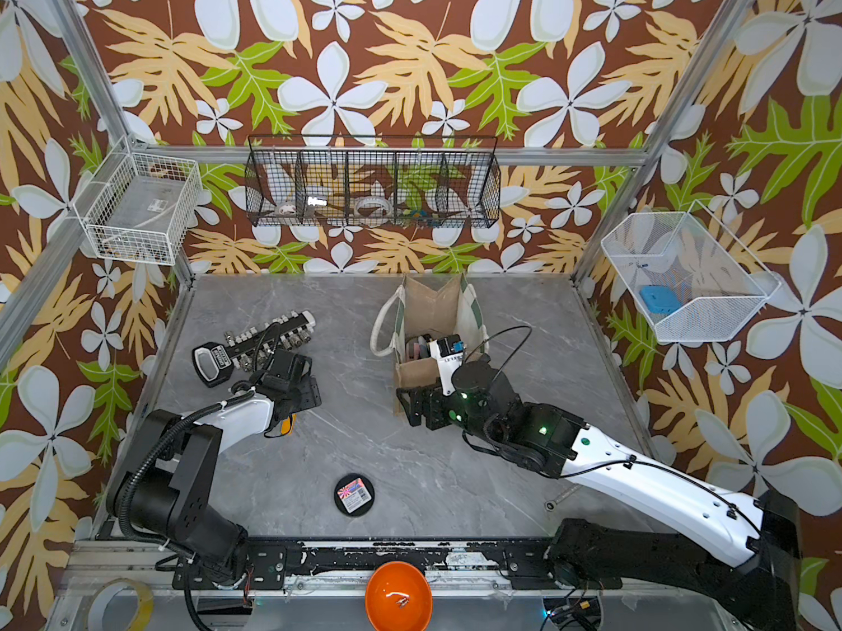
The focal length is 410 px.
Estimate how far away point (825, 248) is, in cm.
58.4
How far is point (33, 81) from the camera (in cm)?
68.2
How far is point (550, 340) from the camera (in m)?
1.09
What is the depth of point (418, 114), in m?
0.89
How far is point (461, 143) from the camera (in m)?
0.94
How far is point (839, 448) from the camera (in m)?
0.57
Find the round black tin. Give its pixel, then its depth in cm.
(354, 494), 82.0 cm
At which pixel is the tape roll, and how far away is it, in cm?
(141, 621), 67.0 cm
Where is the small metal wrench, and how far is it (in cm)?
(550, 505), 82.2 cm
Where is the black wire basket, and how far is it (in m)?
(317, 180), 0.998 m
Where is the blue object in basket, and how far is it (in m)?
(659, 300), 0.823 m
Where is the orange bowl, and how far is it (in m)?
(398, 596), 0.719 m
